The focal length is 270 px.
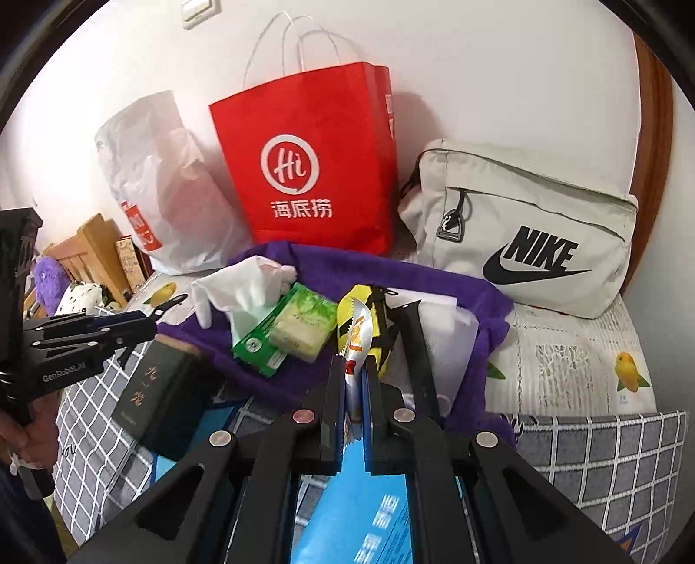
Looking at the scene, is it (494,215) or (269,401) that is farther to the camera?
(494,215)

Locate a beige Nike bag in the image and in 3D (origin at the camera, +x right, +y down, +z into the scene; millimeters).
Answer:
[529, 230], at (198, -73, 246)

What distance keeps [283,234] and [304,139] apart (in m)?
0.157

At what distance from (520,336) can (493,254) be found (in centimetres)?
10.0

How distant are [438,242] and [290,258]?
20.9cm

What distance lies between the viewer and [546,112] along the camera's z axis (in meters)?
0.258

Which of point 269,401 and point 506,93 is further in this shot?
point 506,93

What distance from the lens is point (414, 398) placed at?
22.1 cm

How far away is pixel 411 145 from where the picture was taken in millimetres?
366

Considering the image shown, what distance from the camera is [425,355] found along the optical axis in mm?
235

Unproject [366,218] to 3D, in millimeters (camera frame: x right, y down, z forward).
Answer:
(17, -99, 334)

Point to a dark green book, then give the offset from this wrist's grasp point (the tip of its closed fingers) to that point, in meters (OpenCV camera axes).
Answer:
(157, 386), offset (-0.192, 0.052, 0.068)

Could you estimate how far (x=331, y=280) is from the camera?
36.2cm

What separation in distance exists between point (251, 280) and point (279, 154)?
16.6 cm

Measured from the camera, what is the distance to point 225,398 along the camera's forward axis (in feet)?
0.825

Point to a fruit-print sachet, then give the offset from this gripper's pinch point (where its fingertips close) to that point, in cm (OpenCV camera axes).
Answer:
(358, 336), offset (0.1, -1.9, -1.4)

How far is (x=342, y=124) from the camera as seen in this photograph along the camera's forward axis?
0.255m

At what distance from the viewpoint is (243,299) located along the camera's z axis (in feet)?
1.019

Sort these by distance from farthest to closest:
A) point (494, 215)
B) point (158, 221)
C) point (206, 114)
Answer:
1. point (206, 114)
2. point (158, 221)
3. point (494, 215)

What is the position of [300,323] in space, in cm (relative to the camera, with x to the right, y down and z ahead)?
(-5.5, 2.9, 27.3)
